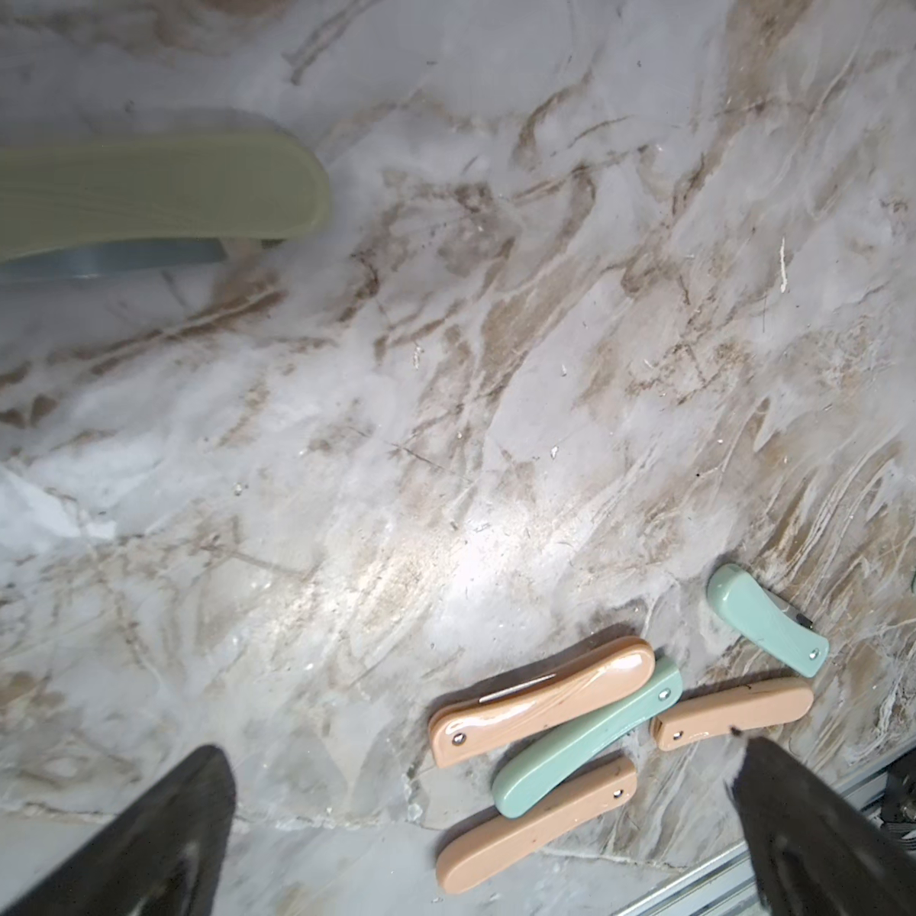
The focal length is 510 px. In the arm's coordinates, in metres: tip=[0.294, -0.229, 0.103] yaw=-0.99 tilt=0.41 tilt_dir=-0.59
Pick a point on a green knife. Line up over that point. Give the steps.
Green knife: pixel (557, 755)
Where the gripper would land: (388, 556)
Offset right in the image ~ 0.064 m
Offset up in the image ~ -0.094 m
Image right, in the arm's axes = (cos(yaw), sin(yaw)) = (cos(-0.99), sin(-0.99)) = (0.549, -0.836)
Image up, in the arm's axes = (-sin(yaw), cos(yaw)) = (0.836, 0.549)
Move = offset right * image right + offset up * image up = 0.064 * (0.549, -0.836) + (-0.094) * (0.836, 0.549) = (-0.043, -0.105) m
Target = tip + move = (0.294, -0.229) + (-0.043, -0.105) = (0.251, -0.334) m
Length of the move = sqrt((-0.043)**2 + (-0.105)**2) = 0.113 m
Lined up before moving (within 0.02 m)? 0.113 >= 0.02, so no
